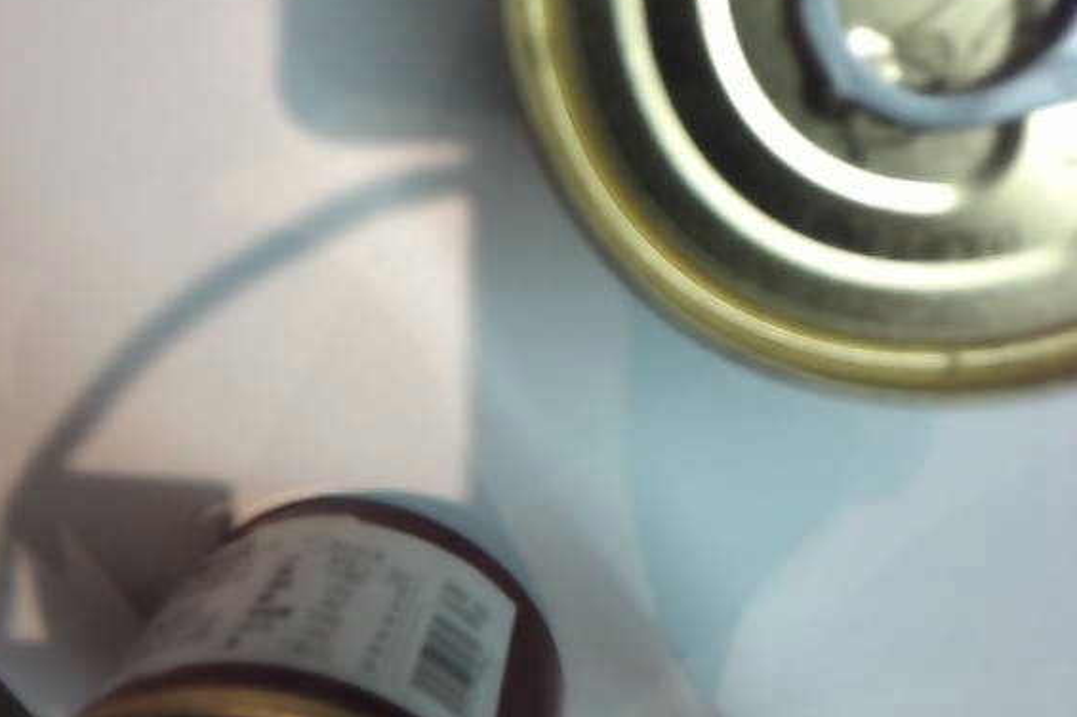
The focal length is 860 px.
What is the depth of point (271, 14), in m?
0.09
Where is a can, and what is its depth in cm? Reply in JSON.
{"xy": [338, 698], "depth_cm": 7.7}
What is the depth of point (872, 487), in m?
0.10
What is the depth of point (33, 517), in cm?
11.6
